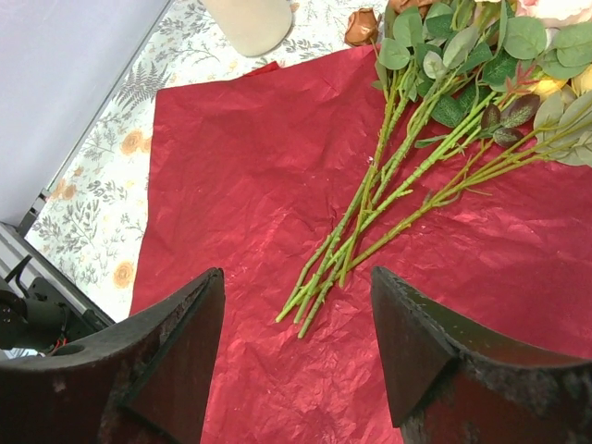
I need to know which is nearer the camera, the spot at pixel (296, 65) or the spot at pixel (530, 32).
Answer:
the spot at pixel (530, 32)
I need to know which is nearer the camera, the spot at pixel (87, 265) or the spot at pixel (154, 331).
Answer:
the spot at pixel (154, 331)
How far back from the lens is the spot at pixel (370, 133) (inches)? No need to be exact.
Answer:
roughly 18 inches
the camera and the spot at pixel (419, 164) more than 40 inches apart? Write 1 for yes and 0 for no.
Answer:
0
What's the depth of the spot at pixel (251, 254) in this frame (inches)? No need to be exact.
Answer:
roughly 18 inches
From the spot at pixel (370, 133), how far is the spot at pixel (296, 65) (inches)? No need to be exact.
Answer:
roughly 6 inches
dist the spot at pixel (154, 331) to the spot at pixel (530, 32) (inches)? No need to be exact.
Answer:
roughly 15 inches
